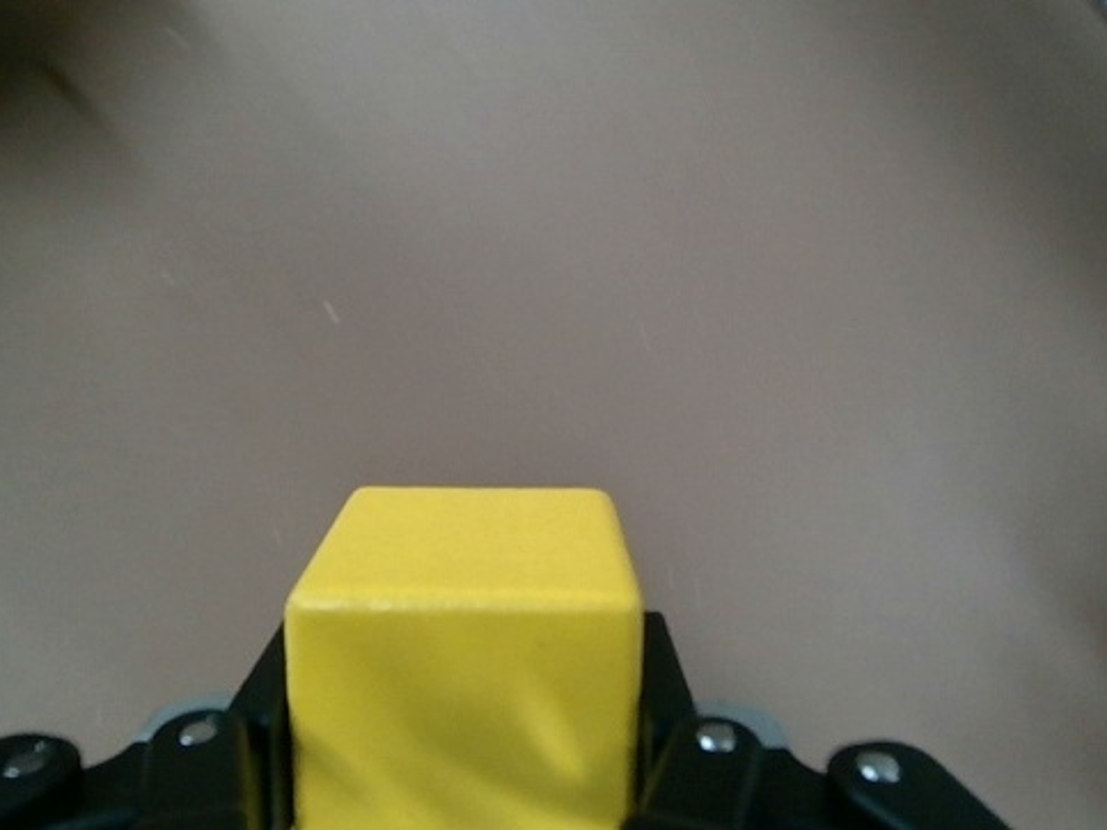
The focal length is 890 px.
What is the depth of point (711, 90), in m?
0.53
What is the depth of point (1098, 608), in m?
0.56
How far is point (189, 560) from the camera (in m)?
0.56
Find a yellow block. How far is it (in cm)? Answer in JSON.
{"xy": [468, 620], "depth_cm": 12.5}
